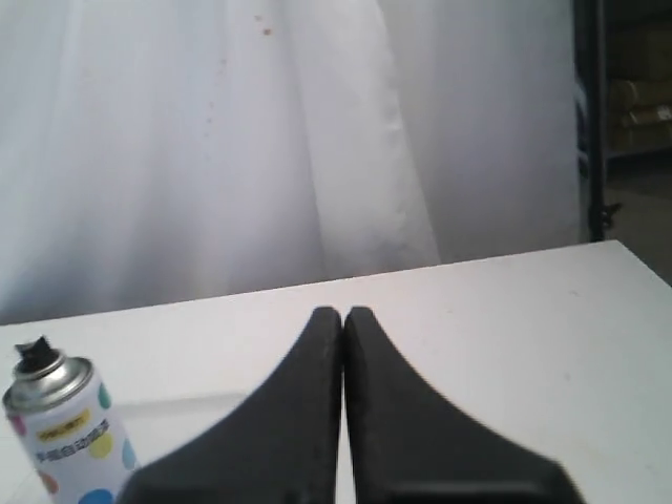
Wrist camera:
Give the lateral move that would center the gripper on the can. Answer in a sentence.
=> Relative to the jaws, the side-to-side position of the can is 173 mm to the left.
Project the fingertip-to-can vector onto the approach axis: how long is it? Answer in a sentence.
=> The forward distance from the fingertips along the gripper's axis to the can is 172 mm.
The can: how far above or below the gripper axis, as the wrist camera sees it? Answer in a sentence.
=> Measured in the wrist cam image, the can's vertical distance from the end effector's aim line is 157 mm down.
